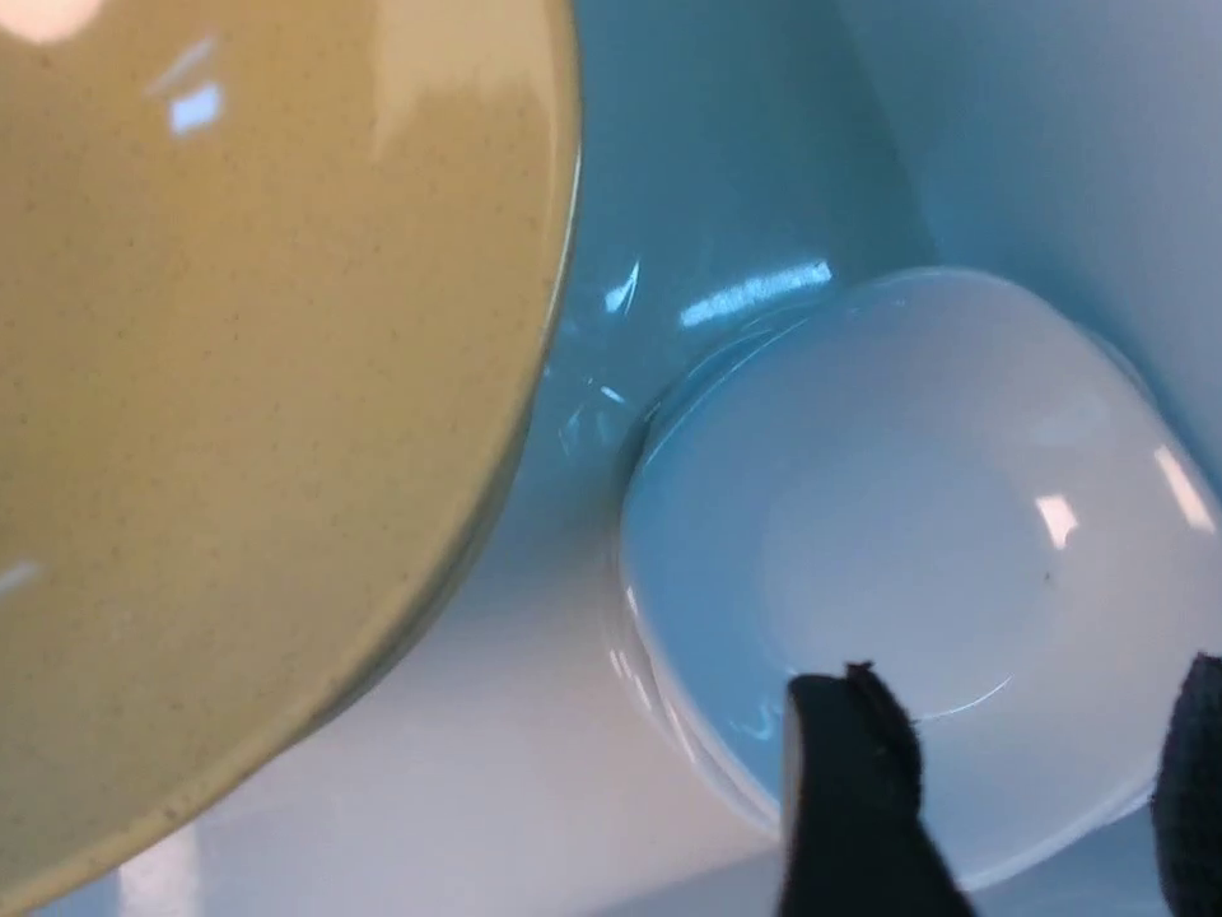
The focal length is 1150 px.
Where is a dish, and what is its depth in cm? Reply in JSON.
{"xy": [937, 510], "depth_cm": 28.1}
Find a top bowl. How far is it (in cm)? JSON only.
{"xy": [92, 383], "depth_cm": 21.3}
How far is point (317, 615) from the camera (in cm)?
15.7
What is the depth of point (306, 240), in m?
0.195
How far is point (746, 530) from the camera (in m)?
0.267
